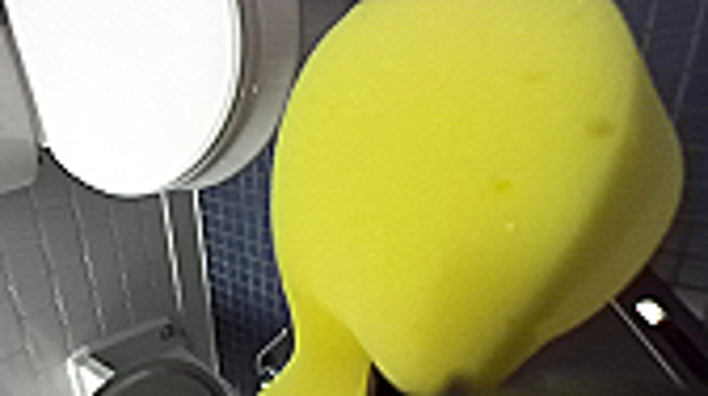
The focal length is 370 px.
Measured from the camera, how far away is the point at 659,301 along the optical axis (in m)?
0.42

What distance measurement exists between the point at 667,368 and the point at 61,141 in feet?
2.70

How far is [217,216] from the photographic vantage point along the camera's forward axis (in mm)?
1149

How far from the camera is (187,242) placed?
1188 mm

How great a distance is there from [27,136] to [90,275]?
1.490ft

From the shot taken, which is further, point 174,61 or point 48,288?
point 48,288

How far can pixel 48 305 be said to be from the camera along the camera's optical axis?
2.960ft

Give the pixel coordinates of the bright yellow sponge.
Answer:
(474, 191)

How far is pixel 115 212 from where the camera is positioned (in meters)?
1.01

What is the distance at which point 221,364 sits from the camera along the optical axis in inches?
54.00

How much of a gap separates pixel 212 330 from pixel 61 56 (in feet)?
3.51

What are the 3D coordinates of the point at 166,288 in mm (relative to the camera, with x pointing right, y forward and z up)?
(-567, 1171, -279)

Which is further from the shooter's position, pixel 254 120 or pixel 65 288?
pixel 65 288

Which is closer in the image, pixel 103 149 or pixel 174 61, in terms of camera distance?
pixel 174 61

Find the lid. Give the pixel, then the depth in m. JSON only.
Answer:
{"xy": [128, 86], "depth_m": 0.437}

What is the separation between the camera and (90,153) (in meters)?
0.53

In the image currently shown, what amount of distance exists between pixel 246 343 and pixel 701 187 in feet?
4.00

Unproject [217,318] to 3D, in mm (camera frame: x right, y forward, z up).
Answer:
(-450, 1302, -415)

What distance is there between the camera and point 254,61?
36.0 cm
